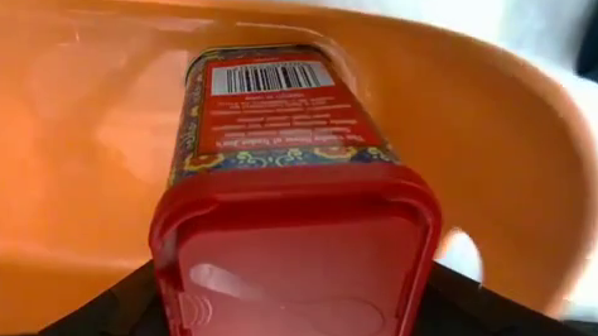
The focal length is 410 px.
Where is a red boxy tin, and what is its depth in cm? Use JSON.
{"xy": [294, 233], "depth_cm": 6.4}
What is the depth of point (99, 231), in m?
0.214
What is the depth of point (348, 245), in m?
0.065
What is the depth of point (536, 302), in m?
0.105
